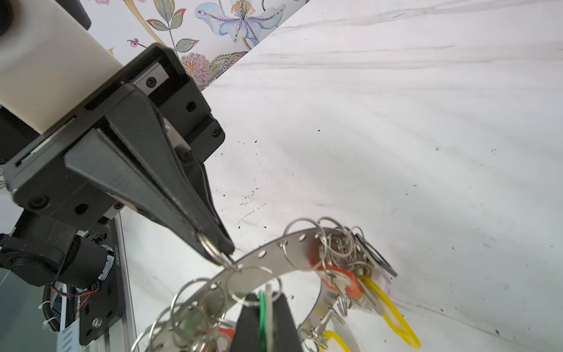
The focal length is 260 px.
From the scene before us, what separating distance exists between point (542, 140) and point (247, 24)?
618 mm

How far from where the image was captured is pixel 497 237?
256 mm

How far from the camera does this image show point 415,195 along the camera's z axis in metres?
0.304

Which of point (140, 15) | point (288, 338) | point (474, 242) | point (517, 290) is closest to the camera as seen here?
point (288, 338)

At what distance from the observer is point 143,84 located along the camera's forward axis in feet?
0.454

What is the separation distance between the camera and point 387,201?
0.311 meters

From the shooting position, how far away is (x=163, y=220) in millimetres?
106

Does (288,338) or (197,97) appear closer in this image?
(288,338)

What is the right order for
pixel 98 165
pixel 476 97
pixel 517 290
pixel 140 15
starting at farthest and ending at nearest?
pixel 140 15 → pixel 476 97 → pixel 517 290 → pixel 98 165

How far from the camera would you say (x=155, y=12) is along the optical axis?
544 millimetres

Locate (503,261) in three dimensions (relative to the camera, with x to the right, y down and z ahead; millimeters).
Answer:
(189, 67, 246)

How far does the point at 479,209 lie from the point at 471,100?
141 millimetres

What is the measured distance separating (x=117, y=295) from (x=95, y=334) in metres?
0.049

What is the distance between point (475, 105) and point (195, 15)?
0.575 metres

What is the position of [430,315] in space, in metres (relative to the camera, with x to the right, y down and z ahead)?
(0.127, 0.112, 0.244)

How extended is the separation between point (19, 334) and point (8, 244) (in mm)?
239

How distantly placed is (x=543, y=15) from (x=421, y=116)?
211mm

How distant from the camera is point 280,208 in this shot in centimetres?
35.9

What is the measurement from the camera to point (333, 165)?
1.196 feet

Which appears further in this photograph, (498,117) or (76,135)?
(498,117)

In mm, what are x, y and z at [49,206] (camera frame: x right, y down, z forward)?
(-112, 14, 120)

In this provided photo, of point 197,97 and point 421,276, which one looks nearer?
point 197,97

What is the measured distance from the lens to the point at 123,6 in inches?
19.98
